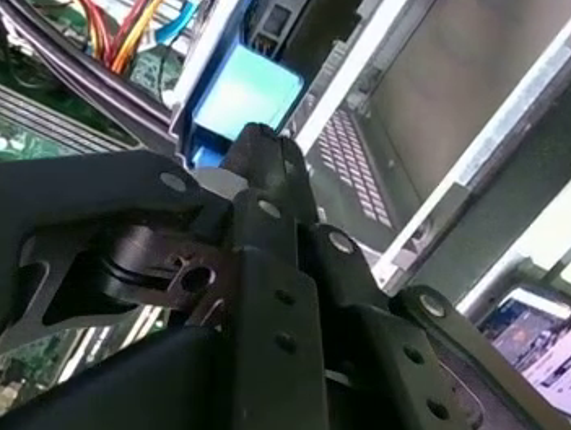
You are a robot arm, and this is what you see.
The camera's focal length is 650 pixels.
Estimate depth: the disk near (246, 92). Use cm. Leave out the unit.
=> 18.0
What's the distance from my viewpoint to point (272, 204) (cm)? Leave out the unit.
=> 12.7
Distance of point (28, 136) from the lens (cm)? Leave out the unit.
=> 32.7
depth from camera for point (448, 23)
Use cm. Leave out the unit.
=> 29.4
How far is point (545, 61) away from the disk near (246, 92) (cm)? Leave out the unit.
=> 7.8
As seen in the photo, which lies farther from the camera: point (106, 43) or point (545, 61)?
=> point (106, 43)
